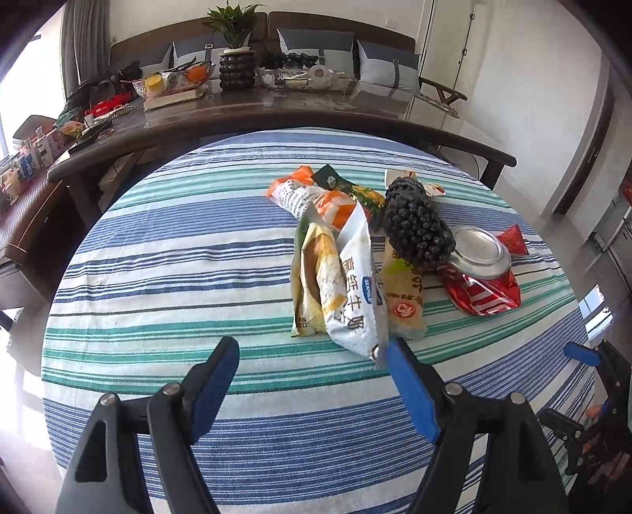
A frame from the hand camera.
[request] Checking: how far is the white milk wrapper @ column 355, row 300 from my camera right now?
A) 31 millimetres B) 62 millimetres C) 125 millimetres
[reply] C
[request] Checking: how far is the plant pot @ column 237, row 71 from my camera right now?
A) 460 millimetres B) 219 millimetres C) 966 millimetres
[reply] A
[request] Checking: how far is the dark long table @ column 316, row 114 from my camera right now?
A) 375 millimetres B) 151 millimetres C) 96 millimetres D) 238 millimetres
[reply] A
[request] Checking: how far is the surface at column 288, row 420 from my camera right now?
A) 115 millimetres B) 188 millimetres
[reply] A
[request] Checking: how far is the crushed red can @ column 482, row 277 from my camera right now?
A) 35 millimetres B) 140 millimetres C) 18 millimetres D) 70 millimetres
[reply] B
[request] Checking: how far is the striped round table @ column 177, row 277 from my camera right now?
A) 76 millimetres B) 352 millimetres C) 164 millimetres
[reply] C
